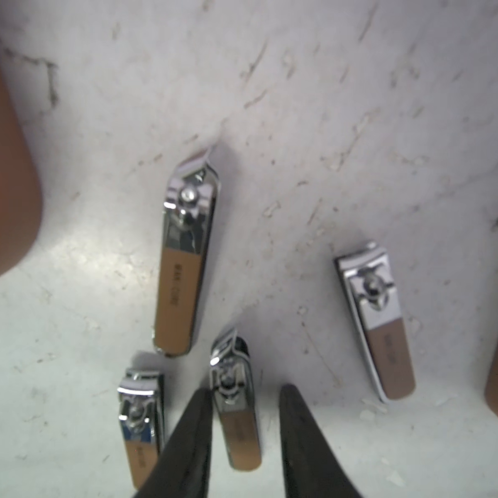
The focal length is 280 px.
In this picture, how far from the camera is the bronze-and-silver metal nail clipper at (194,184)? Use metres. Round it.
0.07m
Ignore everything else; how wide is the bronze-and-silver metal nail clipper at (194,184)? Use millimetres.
11mm
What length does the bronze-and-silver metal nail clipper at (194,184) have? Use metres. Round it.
0.06m
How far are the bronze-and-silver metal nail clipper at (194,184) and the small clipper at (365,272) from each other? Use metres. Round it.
0.05m
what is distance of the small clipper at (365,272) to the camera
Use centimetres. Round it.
7cm
